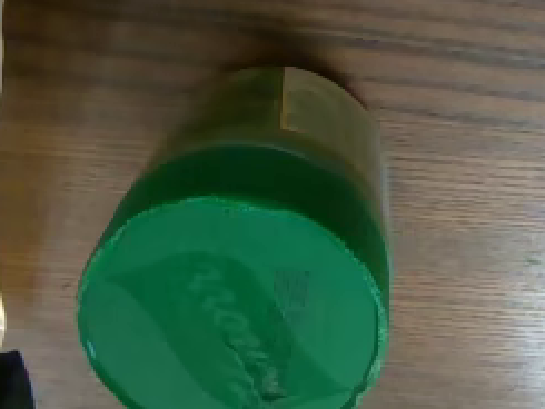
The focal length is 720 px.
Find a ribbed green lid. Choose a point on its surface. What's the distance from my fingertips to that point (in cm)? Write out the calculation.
Where the fingertips would meet: pixel (372, 400), depth ≈ 9.5 cm
Ribbed green lid: pixel (234, 285), depth ≈ 14.7 cm
Forward = object depth − fingertip depth = 14.7 − 9.5 = 5.2 cm
Right of the fingertips ≈ -2.8 cm
Down from the fingertips ≈ -0.4 cm
Total distance = √(forward² + right² + down²) = √(5.2² + (-2.8)² + (-0.4)²) = 5.9 cm
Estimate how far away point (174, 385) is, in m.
0.156
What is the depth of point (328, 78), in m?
0.215
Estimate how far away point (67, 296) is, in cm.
24.7
